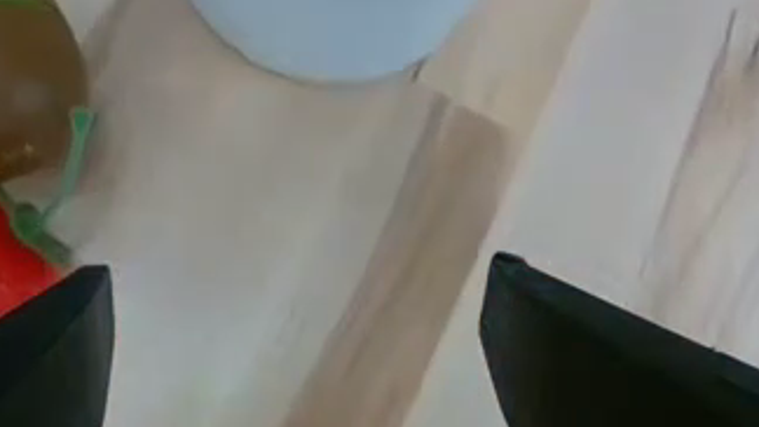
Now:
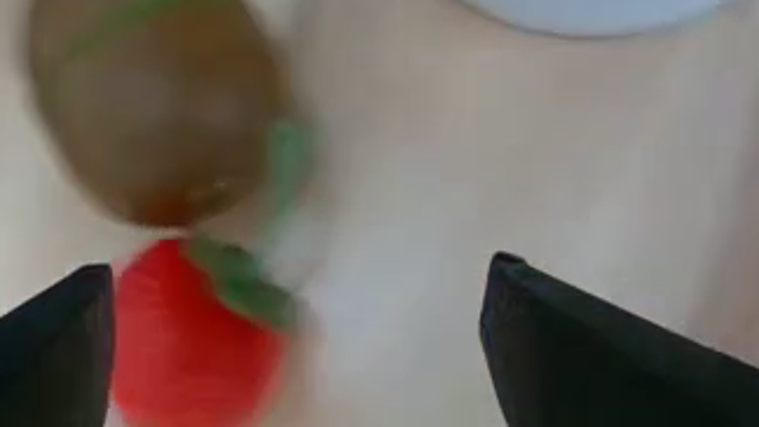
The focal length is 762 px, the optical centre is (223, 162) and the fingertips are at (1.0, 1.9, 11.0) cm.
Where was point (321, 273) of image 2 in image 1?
[95, 235]
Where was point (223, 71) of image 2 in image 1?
[38, 66]
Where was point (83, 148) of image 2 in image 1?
out of view
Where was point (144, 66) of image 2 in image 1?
out of view
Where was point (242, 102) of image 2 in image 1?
[51, 93]
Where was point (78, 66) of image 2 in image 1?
out of view
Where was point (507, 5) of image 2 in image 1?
[256, 49]
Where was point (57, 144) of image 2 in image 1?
out of view
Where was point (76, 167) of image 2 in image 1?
out of view
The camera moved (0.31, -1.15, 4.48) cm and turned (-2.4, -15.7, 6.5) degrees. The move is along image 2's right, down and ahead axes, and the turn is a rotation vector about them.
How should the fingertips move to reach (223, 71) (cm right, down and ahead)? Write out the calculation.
Same point in image 1: (38, 66)
Lens distortion: small
Without the rotation = (38, 66) rotated by (2.4, 15.7, -6.5) degrees = (238, 46)
Disparity in y = 46 - 71 = -25 px
Pixels from centre = 46 - 162 = -116 px
Depth = (focal length * move down - pixels from centre * move ahead) / disparity = (762 * (-1.15) - (-116) * 4.48) / (-25) = (-876.3 - (-519.68)) / (-25) = -356.62 / (-25) = 14.3 cm
Right of the camera = (x - centre x) * depth / focal length = (223 - 223) * 14.3 / 762 = 0.0 cm
Down from the camera = (y - centre y) * depth / focal length = (71 - 162) * 14.3 / 762 = -1.7 cm
From the fingertips = (right, down, depth) - fingertips = (0.0, -1.7, 14.3) - (1.0, 1.9, 11.0) = (-1.0, -3.6, 3.3) cm
Is that point where the fingertips would close? no
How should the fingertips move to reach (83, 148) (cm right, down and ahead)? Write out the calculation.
Same point in image 1: out of view, so can't triangulate
Depth by eye ~ 14.6 cm
Right of the camera = (x - centre x) * depth / focal length = (83 - 223) * 14.6 / 762 = -2.7 cm
Down from the camera = (y - centre y) * depth / focal length = (148 - 162) * 14.6 / 762 = -0.3 cm
From the fingertips = (right, down, depth) - fingertips = (-2.7, -0.3, 14.6) - (1.0, 1.9, 11.0) = (-3.7, -2.2, 3.6) cm
Is that point where the fingertips would close? no
